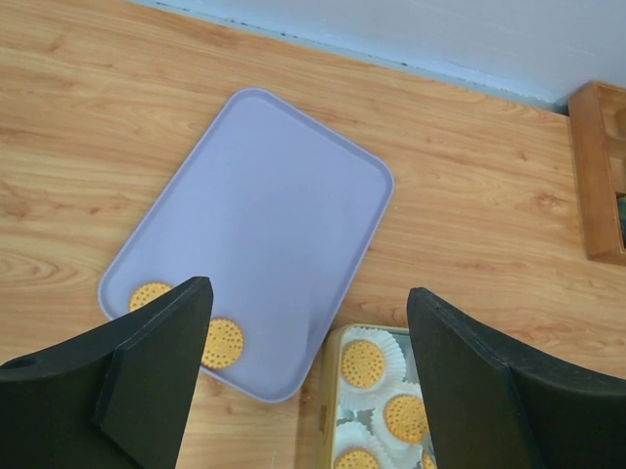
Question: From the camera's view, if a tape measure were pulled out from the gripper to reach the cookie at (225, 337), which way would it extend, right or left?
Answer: Left.

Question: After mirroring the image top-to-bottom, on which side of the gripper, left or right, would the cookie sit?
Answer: Left.

